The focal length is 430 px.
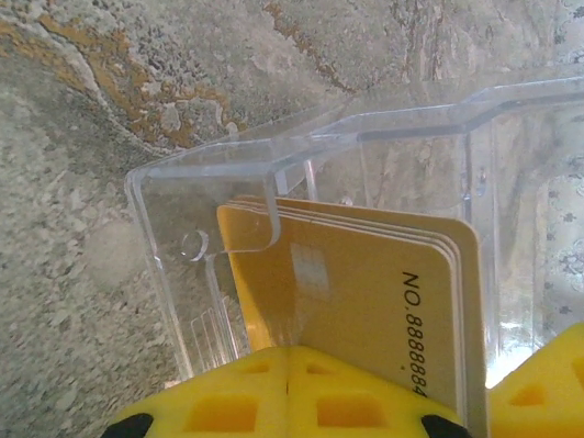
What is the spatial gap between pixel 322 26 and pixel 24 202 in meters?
0.094

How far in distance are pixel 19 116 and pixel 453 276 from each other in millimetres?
69

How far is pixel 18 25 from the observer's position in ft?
0.209

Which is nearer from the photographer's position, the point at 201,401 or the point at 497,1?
the point at 201,401

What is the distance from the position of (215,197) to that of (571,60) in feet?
1.788

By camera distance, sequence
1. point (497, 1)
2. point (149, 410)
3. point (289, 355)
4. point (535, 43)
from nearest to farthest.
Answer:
1. point (149, 410)
2. point (289, 355)
3. point (497, 1)
4. point (535, 43)

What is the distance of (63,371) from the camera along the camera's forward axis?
7.4 cm

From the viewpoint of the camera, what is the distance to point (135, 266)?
0.083m

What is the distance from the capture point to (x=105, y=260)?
79mm

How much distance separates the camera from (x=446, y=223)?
61mm

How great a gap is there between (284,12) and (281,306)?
0.247 ft

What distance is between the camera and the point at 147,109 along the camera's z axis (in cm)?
8.3

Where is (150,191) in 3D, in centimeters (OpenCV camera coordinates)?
(-2.8, -0.5, 8.4)

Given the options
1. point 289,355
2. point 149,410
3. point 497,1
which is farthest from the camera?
point 497,1

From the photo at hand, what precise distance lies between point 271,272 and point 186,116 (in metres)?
0.037

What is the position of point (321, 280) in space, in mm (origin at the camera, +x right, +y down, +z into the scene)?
(5, 11, 77)

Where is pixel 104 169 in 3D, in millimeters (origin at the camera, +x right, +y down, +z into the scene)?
(-34, -9, 77)

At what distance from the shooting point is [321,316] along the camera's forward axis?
80 mm

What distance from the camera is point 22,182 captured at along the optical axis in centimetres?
6.6

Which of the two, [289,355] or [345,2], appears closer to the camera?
[289,355]

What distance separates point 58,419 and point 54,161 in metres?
0.045

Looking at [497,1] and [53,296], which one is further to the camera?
[497,1]

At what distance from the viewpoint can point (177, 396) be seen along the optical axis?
2.69 inches
